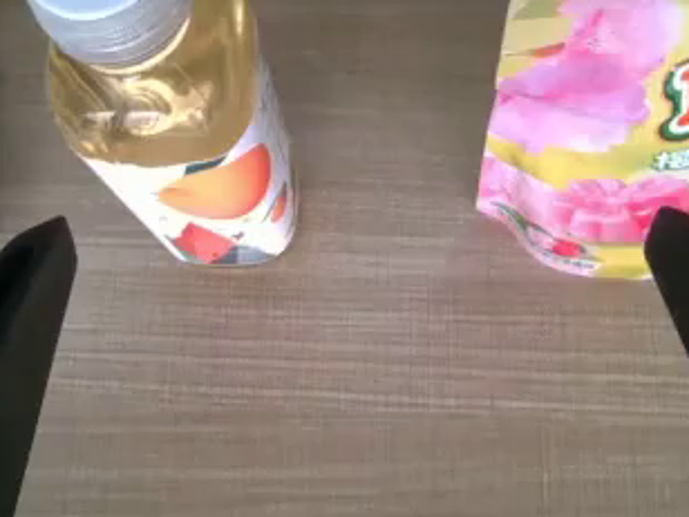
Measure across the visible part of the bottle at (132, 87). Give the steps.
True size ≈ 6.3 cm
Edges: (54, 109), (257, 53)
Apparent size = sqrt((257 - 54)^2 + (109 - 53)^2) = 211 px
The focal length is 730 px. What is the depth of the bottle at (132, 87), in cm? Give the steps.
Depth = focal length * true size / apparent size = 730 * 6.3 / 211 = 21.8 cm
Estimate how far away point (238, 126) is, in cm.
23.3
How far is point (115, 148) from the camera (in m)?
0.22
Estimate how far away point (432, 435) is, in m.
0.33
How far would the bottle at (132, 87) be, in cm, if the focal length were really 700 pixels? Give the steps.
Depth = focal length * true size / apparent size = 700 * 6.3 / 211 = 20.9 cm
